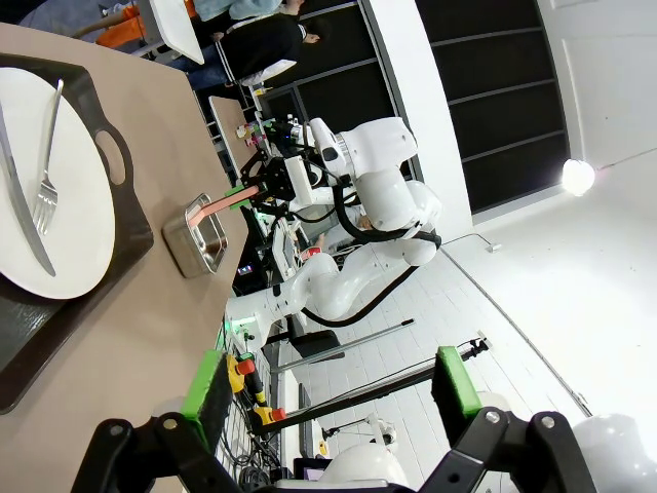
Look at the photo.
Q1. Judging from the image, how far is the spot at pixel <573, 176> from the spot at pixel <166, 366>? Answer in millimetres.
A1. 3375 millimetres

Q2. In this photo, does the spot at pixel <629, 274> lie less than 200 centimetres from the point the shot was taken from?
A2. no

